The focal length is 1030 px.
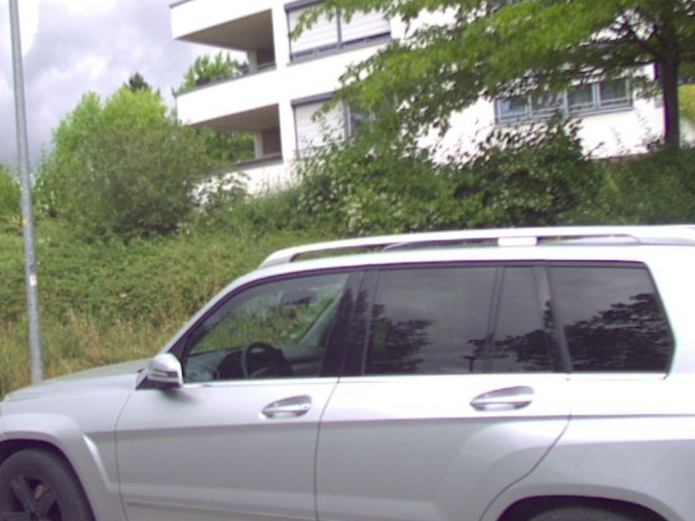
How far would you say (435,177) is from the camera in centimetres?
1050

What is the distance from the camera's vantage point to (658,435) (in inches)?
139

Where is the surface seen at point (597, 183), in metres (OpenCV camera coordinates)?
(2.31, -0.70, 10.34)

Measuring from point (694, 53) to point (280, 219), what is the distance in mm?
4544

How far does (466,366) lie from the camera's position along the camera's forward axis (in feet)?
12.8

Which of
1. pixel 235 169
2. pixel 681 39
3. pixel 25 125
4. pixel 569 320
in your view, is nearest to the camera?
pixel 569 320

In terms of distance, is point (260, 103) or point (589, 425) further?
point (260, 103)

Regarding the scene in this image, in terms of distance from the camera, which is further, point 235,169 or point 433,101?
point 235,169

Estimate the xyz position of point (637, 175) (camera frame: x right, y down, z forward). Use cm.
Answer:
(239, -70, 930)

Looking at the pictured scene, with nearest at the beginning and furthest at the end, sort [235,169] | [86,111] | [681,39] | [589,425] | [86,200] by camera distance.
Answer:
[589,425]
[681,39]
[235,169]
[86,200]
[86,111]

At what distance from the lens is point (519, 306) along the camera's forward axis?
154 inches

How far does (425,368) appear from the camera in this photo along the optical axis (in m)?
4.01

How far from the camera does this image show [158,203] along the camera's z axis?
1295 cm

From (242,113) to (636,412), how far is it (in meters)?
28.4

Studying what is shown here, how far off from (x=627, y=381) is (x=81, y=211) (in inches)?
395

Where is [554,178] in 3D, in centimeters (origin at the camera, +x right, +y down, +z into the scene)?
(192, -76, 1037)

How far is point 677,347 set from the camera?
142 inches

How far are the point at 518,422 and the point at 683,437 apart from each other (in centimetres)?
52

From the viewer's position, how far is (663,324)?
12.2 ft

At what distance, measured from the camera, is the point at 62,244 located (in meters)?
12.5

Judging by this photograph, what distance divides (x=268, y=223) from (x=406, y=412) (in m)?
8.43

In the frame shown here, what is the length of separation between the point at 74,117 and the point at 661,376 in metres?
61.3

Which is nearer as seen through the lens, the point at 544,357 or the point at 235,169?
the point at 544,357
